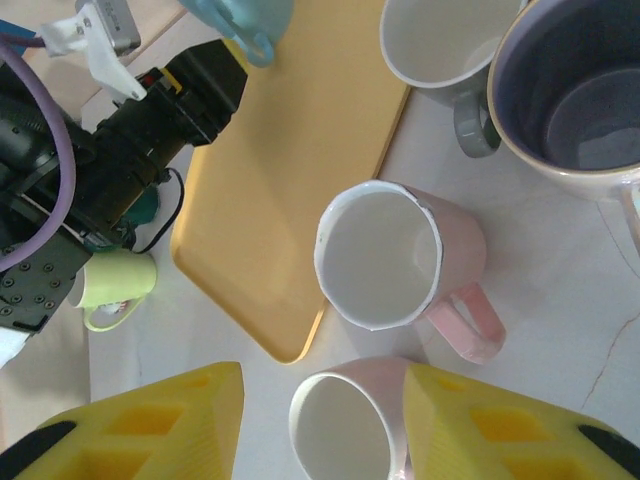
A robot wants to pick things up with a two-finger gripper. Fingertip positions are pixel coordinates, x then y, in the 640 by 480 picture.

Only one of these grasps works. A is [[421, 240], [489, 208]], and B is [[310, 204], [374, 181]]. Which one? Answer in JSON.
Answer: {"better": "A", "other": "finger_hits_object"}

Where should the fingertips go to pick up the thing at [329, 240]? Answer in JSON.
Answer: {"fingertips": [[433, 250], [485, 230]]}

